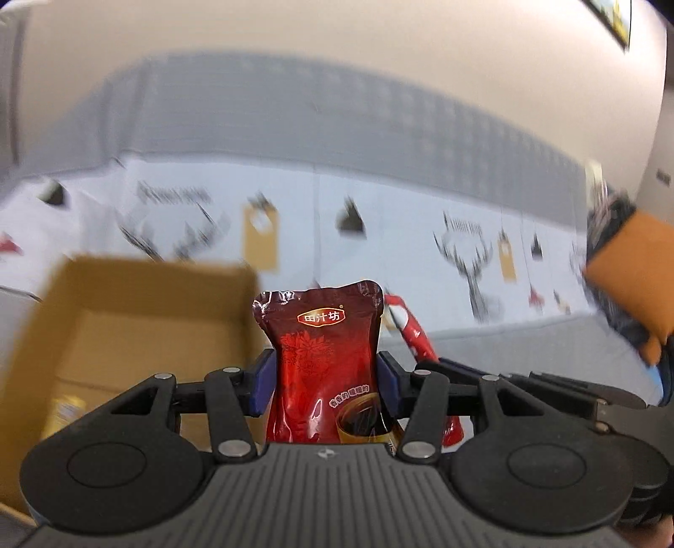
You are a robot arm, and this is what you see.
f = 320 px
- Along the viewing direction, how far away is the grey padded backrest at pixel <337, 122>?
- 571 millimetres
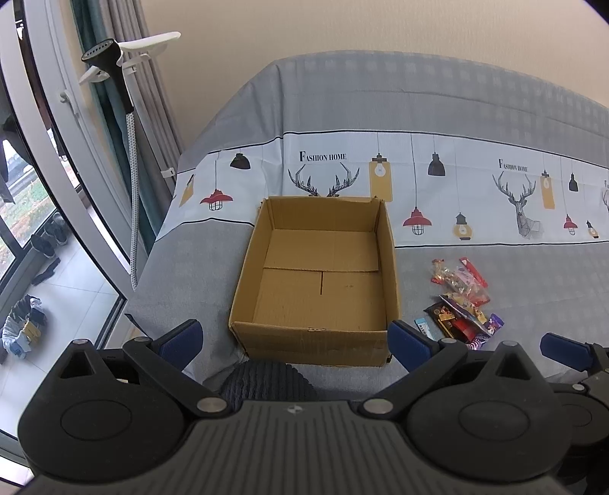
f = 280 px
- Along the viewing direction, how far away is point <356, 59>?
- 683 millimetres
